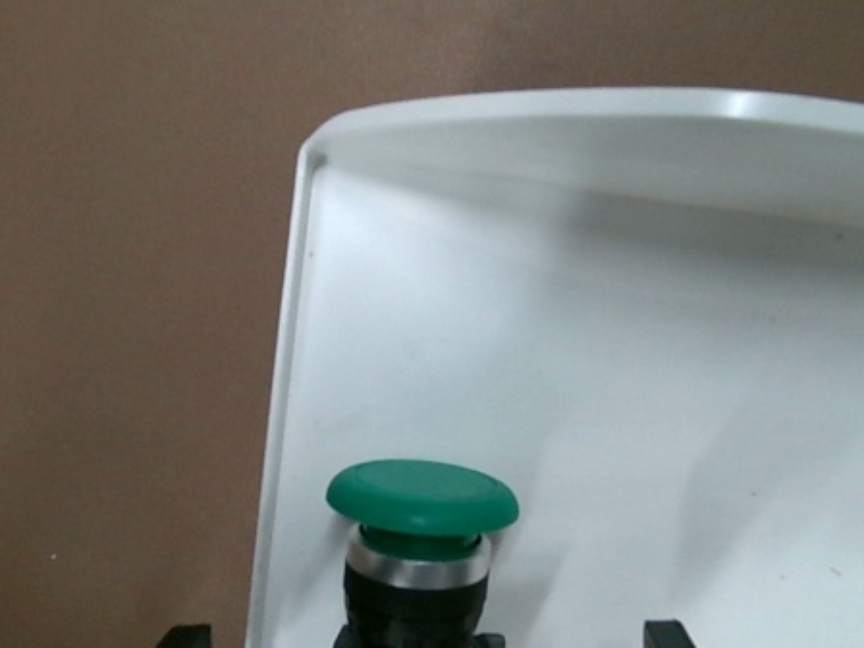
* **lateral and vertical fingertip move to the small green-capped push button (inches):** left by 0.0, up by 1.4
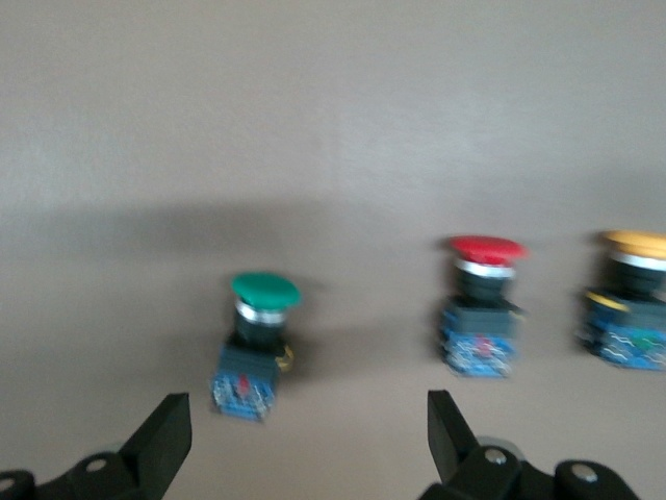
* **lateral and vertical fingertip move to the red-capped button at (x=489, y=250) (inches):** right by 3.6, up by 2.1
